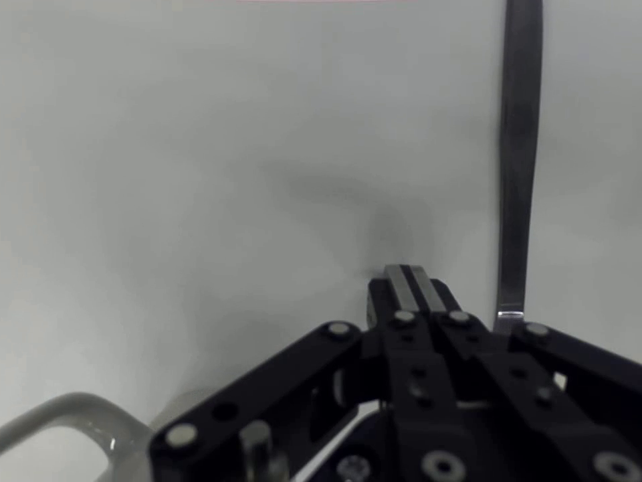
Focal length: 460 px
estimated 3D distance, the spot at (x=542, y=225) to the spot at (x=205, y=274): 0.124 meters
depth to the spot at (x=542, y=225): 0.163 meters
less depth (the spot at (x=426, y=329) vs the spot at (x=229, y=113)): the spot at (x=426, y=329)
